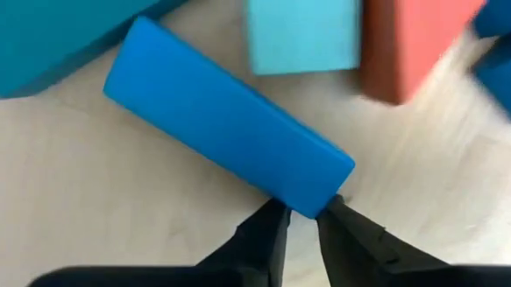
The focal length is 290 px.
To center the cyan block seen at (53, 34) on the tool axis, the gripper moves 6.9 cm to the left and 6.0 cm up.
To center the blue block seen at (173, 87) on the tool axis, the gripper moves 3.9 cm to the left and 4.6 cm up.
